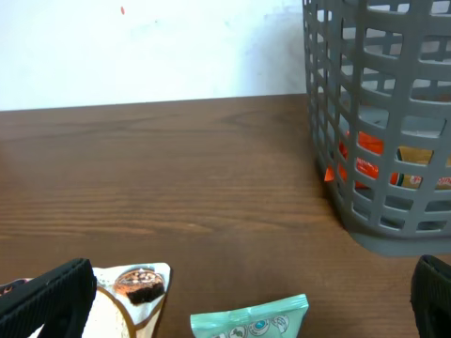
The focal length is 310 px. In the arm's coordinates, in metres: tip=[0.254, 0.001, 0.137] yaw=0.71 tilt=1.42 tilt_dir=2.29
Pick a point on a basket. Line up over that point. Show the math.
Basket: at (420, 65)
Where the gripper would land: below the image
Gap right in the image: about 0.100 m
Gap up in the image: about 0.104 m
Image right, in the arm's axes = (cos(yaw), sin(yaw)) = (cos(0.71), sin(0.71)) = (0.758, 0.652)
Image up, in the arm's axes = (-sin(yaw), cos(yaw)) = (-0.652, 0.758)
Move = gap right * image right + gap up * image up = 0.100 * (0.758, 0.652) + 0.104 * (-0.652, 0.758) = (0.008, 0.144) m
Target = tip + move = (0.254, 0.001) + (0.008, 0.144) = (0.262, 0.145) m
Length of the move = sqrt(0.008^2 + 0.144^2) = 0.144 m
Lined up before moving (within 0.02 m)? 0.144 >= 0.02, so no
